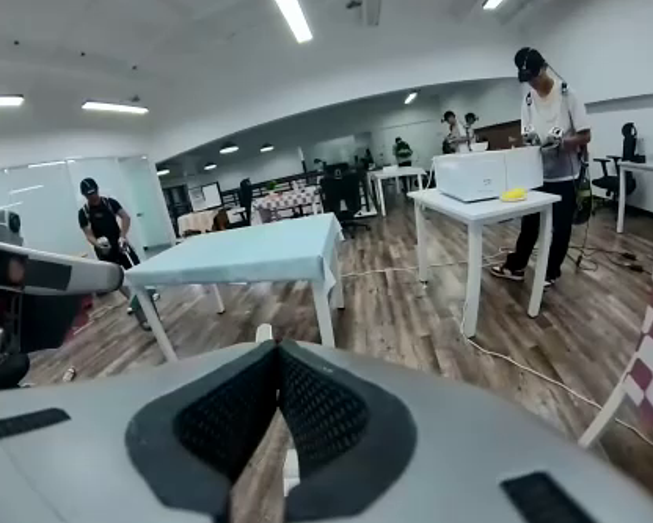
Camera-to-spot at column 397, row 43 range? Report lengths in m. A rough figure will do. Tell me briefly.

About 3.0 meters.

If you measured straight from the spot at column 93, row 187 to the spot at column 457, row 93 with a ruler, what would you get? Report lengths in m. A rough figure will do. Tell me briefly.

approx 6.9 meters

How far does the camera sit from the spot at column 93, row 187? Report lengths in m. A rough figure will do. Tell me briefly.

Close to 1.6 meters.

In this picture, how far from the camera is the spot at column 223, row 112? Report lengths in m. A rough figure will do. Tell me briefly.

3.5 meters, roughly.

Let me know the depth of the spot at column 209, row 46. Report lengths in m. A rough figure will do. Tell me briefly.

2.5 meters from the camera.

